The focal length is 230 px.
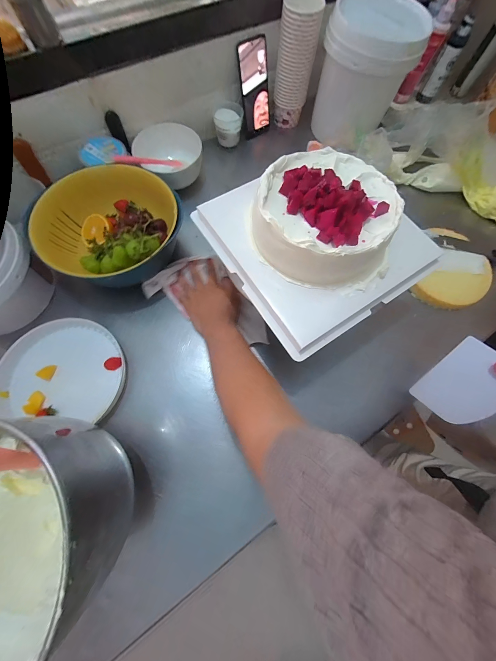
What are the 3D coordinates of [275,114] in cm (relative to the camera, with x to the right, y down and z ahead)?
(7.4, -58.5, 62.8)

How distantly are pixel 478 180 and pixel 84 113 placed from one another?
2.841ft

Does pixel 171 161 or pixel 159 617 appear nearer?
pixel 159 617

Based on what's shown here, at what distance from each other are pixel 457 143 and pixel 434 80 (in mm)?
309

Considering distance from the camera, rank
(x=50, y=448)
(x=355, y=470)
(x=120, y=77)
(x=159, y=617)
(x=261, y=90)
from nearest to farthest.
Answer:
(x=355, y=470), (x=50, y=448), (x=159, y=617), (x=120, y=77), (x=261, y=90)

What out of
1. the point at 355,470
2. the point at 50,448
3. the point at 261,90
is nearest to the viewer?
the point at 355,470

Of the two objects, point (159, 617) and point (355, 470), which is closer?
point (355, 470)

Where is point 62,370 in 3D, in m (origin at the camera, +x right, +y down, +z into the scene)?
(-0.330, 0.072, 0.414)

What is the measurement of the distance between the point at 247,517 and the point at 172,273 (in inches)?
17.17

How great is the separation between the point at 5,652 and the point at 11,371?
35.1 cm

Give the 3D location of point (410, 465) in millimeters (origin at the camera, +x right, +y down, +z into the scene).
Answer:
(453, 376, 647)

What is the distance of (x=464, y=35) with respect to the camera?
56.6cm

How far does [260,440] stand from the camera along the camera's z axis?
0.230m

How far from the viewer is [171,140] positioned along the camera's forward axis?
20.96 inches

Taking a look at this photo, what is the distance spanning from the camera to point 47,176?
484 mm

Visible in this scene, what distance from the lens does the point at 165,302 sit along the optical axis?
0.467m

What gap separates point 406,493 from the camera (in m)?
0.154

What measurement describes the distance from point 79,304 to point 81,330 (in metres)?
0.067

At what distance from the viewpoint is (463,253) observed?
19.55 inches

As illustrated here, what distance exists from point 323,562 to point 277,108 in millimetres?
870

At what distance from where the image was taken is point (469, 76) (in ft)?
2.156

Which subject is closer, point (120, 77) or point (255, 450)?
point (255, 450)

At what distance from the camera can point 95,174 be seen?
1.449 feet
